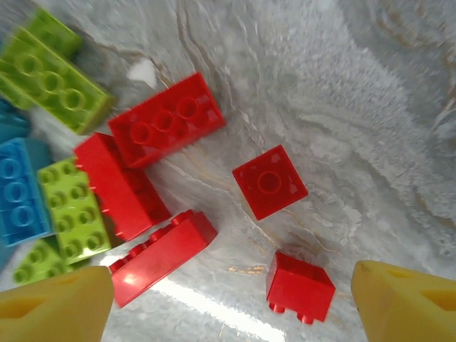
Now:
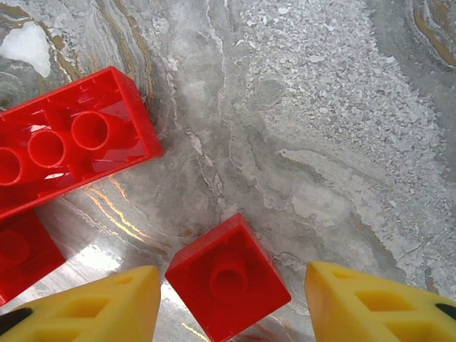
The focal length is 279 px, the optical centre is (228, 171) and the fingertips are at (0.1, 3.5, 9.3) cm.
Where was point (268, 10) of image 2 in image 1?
[283, 32]
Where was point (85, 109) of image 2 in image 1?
[184, 96]
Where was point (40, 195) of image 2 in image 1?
[158, 148]
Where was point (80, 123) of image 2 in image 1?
[181, 104]
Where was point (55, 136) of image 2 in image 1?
[167, 114]
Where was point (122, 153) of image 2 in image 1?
[204, 120]
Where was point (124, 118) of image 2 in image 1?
[203, 101]
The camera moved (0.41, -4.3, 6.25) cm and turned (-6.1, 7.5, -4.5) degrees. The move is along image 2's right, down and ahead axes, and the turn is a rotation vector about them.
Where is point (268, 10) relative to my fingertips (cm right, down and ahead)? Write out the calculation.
Match in image 1: (283, 32)
Lens distortion: small, but the shift is too small to rely on once the turn is undone
Estimated depth ≈ 10.9 cm
Right of the camera = (x - centre x) × depth / focal length = (268 - 228) × 10.9 / 279 = 1.6 cm
Down from the camera = (y - centre y) × depth / focal length = (10 - 171) × 10.9 / 279 = -6.3 cm
Offset = (right, down, depth) - fingertips = (1.6, -6.3, 10.9) - (0.1, 3.5, 9.3) = (1.5, -9.8, 1.6) cm
Is that point where the fingertips would close? no
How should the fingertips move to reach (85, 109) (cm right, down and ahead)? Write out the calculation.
Match in image 1: (184, 96)
Lens distortion: small
Without the rotation = (184, 96) rotated by (6.1, -7.5, 4.5) degrees = (151, 55)
Shift in x = 151 - 85 = 66 px
Pixels from centre = 151 - 228 = -77 px
Depth = (focal length × move right - pixels from centre × move ahead) / shift = (279 × 0.41 - (-77) × 6.25) / 66 = (114.39 - (-481.25)) / 66 = 595.64 / 66 = 9.0 cm
Right of the camera = (x - centre x) × depth / focal length = (85 - 228) × 9.0 / 279 = -4.6 cm
Down from the camera = (y - centre y) × depth / focal length = (109 - 171) × 9.0 / 279 = -2.0 cm
Offset = (right, down, depth) - fingertips = (-4.6, -2.0, 9.0) - (0.1, 3.5, 9.3) = (-4.7, -5.5, -0.3) cm
Is that point where the fingertips would close? no
